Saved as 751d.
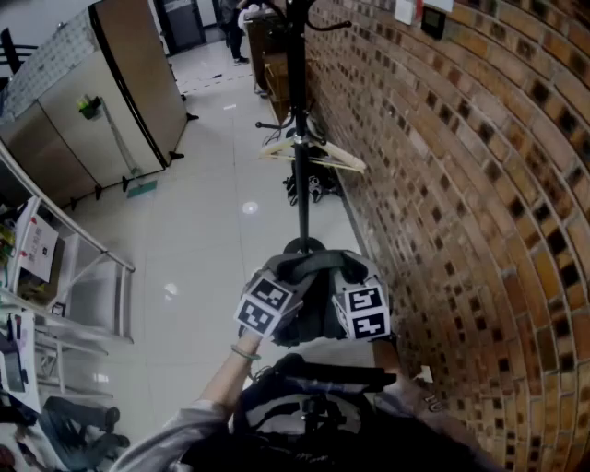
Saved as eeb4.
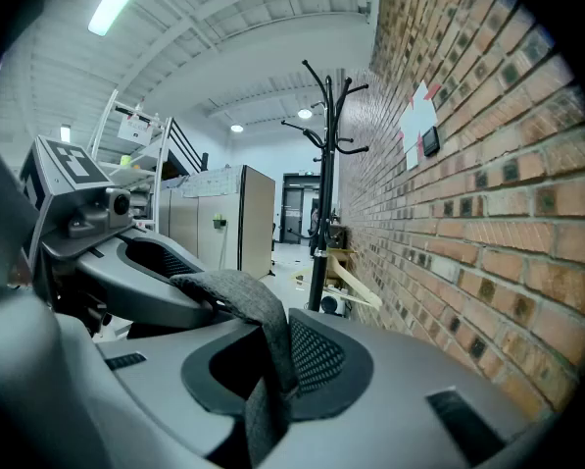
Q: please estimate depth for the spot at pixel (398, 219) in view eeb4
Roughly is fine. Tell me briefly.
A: Maybe 0.67 metres.
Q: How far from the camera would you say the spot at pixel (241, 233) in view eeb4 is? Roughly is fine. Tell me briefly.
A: 1.91 metres from the camera.
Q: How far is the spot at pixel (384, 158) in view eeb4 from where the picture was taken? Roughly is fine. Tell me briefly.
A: Somewhere near 0.85 metres.
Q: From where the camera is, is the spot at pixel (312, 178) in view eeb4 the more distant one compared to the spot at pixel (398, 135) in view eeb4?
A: yes
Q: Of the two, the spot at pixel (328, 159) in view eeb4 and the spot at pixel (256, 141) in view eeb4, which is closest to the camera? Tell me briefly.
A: The spot at pixel (328, 159) in view eeb4.
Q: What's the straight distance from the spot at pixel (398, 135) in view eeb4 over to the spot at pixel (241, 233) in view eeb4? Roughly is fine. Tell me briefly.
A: approx 1.86 metres
